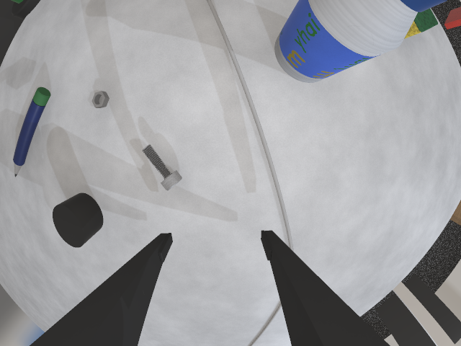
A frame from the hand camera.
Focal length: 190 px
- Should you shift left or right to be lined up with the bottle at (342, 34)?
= right
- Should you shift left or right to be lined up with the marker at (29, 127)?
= left
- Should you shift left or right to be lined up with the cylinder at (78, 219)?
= left
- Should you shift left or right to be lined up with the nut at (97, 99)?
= left
